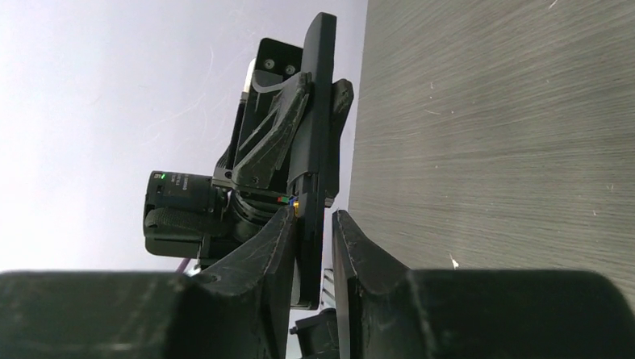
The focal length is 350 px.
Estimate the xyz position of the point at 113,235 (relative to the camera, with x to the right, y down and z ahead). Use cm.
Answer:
(-37.7, 10.4, 64.4)

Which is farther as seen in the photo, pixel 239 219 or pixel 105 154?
pixel 105 154

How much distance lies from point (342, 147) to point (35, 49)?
59.1 centimetres

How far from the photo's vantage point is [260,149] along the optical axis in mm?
184

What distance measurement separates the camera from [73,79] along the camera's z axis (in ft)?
2.037

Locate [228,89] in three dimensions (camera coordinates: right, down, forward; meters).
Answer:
(-0.179, -0.181, 0.704)

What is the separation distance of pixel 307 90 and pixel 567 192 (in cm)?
26.0

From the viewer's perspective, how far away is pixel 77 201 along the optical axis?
0.625 meters

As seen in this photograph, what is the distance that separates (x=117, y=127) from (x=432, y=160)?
557mm

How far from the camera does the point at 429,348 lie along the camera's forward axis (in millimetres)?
34

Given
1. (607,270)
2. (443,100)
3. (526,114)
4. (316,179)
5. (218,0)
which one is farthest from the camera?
(218,0)

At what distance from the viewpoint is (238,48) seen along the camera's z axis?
0.708 metres

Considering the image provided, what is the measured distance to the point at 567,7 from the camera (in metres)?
0.309

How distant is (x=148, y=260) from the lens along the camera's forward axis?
660mm

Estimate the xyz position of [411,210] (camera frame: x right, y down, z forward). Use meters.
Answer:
(0.136, 0.045, 0.507)

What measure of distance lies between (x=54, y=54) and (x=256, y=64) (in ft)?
1.756

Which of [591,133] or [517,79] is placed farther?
[517,79]

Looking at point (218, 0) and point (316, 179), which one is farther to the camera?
point (218, 0)

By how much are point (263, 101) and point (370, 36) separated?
0.538m

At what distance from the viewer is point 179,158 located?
677mm

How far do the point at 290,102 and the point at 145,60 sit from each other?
24.07 inches

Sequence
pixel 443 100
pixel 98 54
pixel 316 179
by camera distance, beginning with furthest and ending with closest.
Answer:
pixel 98 54
pixel 443 100
pixel 316 179

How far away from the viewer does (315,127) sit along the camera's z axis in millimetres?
161
